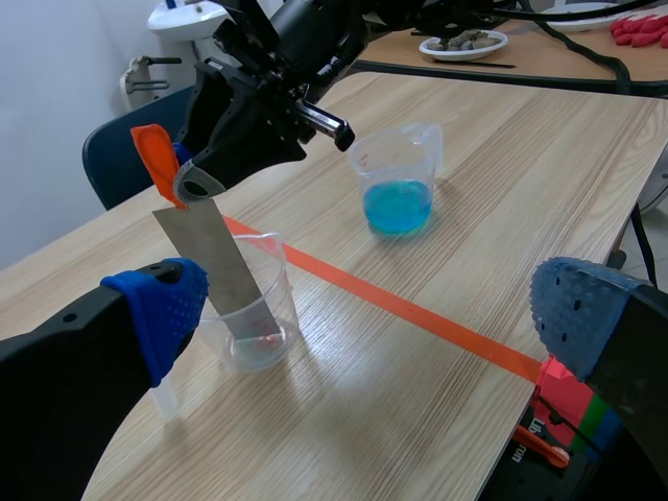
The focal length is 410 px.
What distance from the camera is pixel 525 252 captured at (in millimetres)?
399

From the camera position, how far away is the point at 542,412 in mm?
287

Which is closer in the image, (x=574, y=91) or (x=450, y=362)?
(x=450, y=362)

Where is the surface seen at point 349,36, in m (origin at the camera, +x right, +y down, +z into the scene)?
(0.007, -0.134, 0.245)

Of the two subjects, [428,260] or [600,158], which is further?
[600,158]

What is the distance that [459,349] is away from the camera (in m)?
0.33

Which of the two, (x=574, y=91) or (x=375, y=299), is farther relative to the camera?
(x=574, y=91)

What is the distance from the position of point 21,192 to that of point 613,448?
4.972 feet

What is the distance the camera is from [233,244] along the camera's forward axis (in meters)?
0.29

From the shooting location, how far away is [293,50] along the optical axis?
232 mm

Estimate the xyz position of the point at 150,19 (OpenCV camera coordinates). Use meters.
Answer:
(-1.017, -1.314, 2.219)

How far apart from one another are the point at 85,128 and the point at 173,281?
1894 millimetres

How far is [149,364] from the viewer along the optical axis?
0.300 ft

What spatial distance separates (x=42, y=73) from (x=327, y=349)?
1767 mm

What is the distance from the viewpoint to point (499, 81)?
29.72 inches

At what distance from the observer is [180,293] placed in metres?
0.10

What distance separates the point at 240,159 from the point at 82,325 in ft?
0.57

